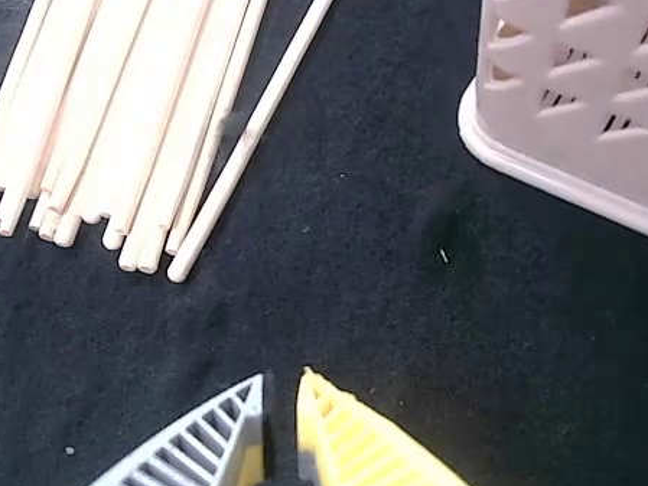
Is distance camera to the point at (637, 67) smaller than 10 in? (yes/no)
yes
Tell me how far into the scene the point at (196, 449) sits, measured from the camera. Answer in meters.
Roughly 0.103 m from the viewpoint.
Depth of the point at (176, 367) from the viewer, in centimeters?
The depth is 17.7 cm.
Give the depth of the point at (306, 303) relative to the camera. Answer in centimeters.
About 18.1 cm from the camera.
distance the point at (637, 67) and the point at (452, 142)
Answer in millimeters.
The distance is about 64 mm.
